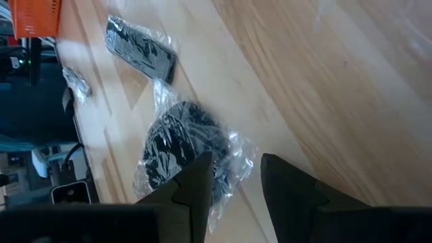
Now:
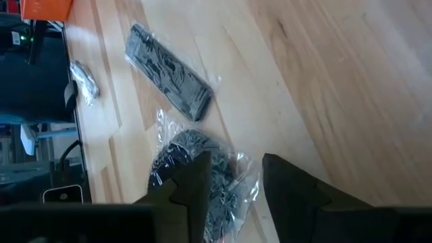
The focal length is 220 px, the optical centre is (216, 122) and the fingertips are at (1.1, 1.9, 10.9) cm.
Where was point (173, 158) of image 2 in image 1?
[169, 129]
